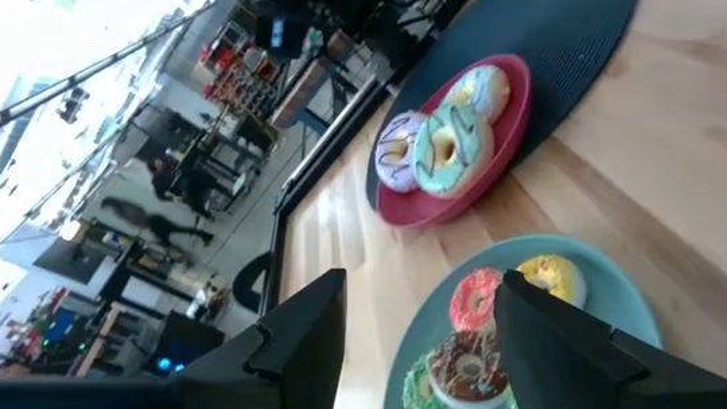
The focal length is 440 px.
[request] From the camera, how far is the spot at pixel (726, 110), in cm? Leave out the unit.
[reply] 23.0
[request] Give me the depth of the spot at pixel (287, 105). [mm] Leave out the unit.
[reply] 1927
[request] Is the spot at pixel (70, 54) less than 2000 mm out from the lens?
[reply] No
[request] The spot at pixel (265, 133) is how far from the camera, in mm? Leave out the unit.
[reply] 5114
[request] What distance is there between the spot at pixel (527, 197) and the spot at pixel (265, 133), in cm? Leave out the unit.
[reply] 500.9
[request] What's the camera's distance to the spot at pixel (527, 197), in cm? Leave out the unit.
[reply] 32.8
